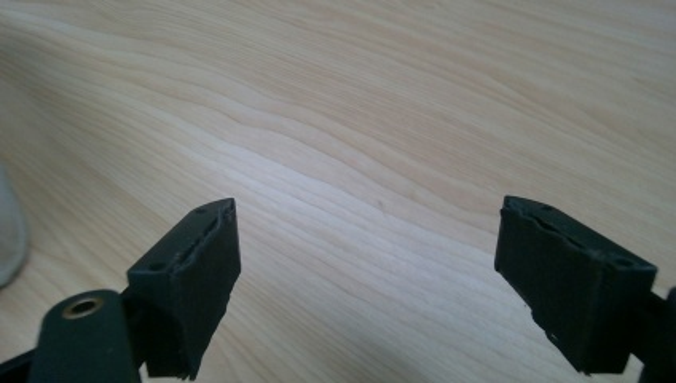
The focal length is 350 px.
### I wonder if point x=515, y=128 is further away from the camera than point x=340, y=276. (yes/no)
yes

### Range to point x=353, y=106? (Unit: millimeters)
216 millimeters

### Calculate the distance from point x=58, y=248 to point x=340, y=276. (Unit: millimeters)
130 millimeters

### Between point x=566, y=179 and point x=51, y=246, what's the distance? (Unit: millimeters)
262 millimeters

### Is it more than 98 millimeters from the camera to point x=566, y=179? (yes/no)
yes

